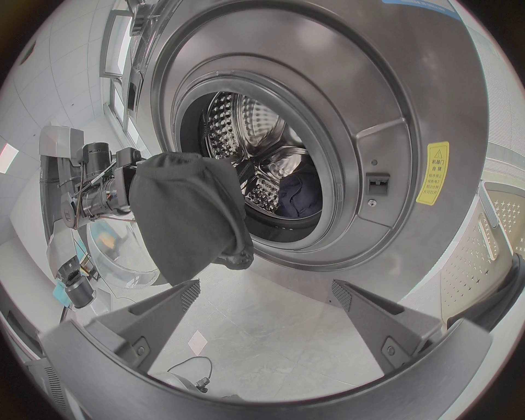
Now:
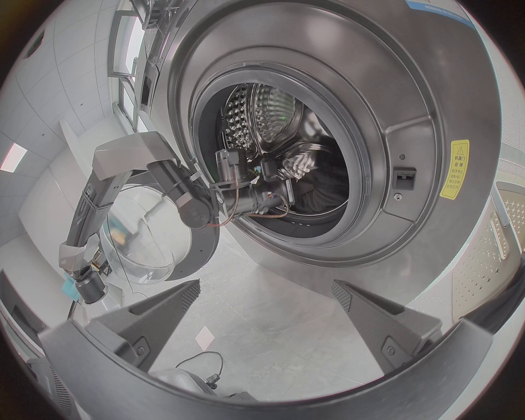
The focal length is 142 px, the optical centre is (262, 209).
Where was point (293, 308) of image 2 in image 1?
[280, 311]
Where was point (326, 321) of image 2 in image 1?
[313, 324]
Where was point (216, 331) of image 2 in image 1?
[206, 335]
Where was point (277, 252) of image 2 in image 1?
[261, 256]
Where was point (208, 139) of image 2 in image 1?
[191, 143]
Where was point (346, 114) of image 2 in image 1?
[314, 121]
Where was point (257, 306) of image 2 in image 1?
[245, 309]
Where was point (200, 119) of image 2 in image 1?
[181, 124]
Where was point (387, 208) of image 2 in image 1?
[362, 214]
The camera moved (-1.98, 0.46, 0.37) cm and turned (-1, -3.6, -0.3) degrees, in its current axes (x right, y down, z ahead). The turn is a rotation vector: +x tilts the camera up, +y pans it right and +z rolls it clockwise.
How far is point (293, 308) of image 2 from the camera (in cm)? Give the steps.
Same point in image 1: (280, 311)
Lens distortion: too large to triangulate
Depth: about 44.6 cm
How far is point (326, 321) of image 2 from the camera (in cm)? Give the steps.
Same point in image 1: (313, 324)
Lens distortion: too large to triangulate
Depth: about 36.3 cm
